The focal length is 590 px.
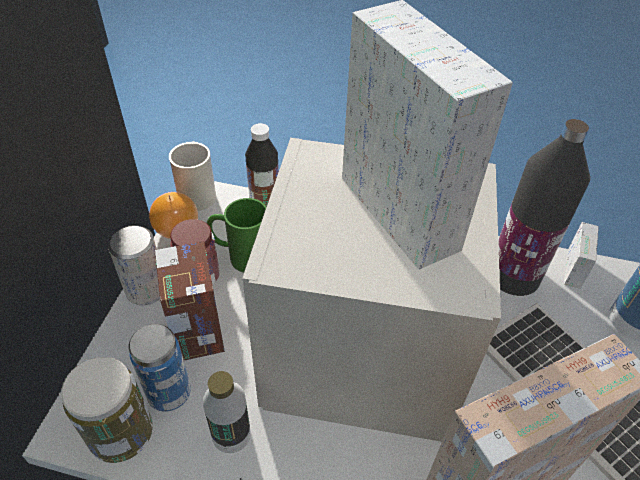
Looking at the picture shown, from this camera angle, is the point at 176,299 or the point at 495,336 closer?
the point at 176,299

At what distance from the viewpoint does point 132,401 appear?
0.71 meters

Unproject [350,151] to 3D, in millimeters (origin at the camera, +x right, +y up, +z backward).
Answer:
(35, 101, -674)

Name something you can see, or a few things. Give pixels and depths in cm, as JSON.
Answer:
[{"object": "box", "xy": [189, 299], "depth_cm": 77.4}, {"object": "jar", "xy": [160, 367], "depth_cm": 73.7}]

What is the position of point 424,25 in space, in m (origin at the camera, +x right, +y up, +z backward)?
(0.097, 0.200, -0.549)

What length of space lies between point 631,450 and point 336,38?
2761mm

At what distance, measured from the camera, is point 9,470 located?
966 mm

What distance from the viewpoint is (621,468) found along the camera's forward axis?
0.76m

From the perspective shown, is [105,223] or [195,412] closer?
[195,412]

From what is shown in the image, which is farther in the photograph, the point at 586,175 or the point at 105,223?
the point at 105,223

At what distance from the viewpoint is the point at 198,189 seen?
3.443 feet

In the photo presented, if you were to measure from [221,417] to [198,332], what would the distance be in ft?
0.52

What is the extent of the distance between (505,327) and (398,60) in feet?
1.75

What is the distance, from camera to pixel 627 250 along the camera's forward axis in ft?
7.13

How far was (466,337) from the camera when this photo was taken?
61.5 centimetres

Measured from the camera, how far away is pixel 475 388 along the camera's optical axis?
85.5cm

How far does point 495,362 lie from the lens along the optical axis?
88.0 centimetres

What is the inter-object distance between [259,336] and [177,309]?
0.15 metres
